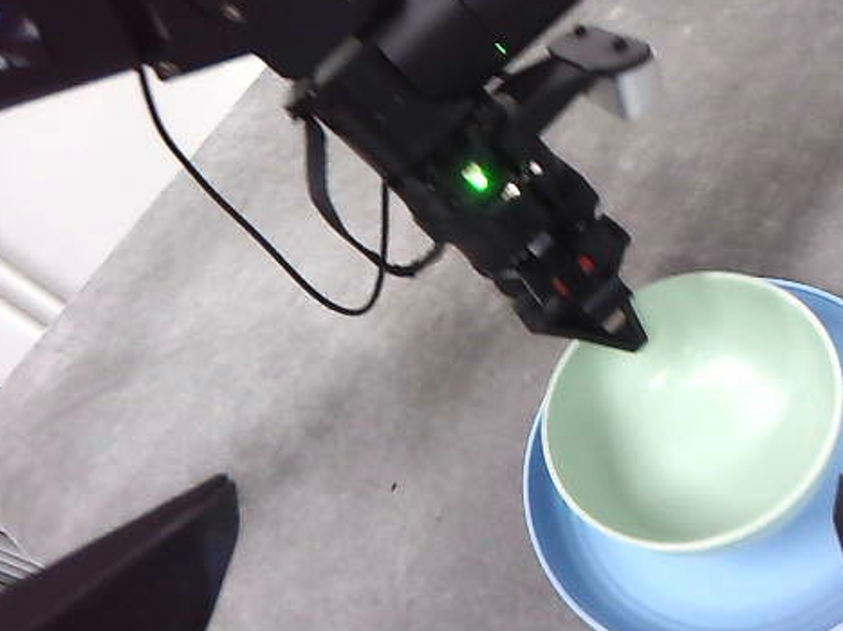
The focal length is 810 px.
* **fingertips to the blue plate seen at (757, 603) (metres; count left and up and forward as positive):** [-0.097, -0.181, 0.184]
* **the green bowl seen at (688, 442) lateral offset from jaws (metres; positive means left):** -0.074
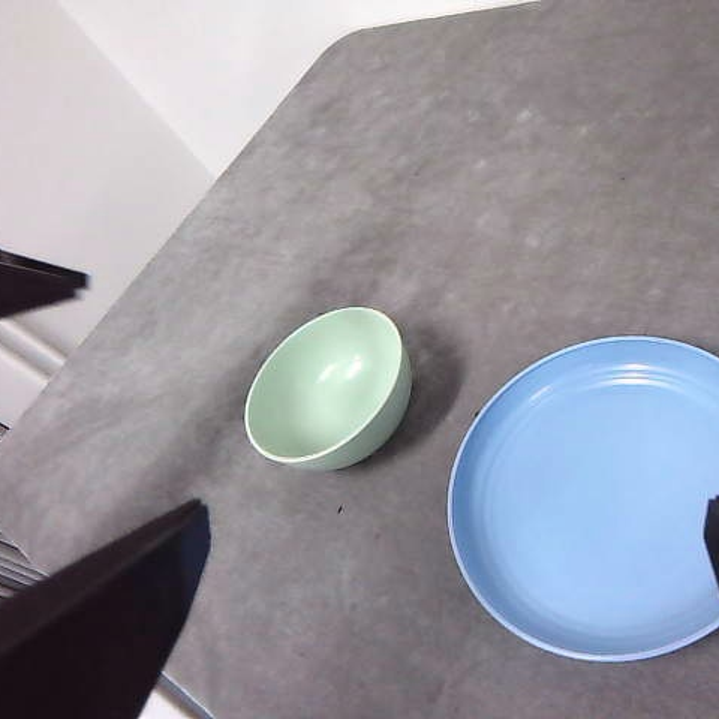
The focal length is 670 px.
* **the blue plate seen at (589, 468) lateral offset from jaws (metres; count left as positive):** -0.082
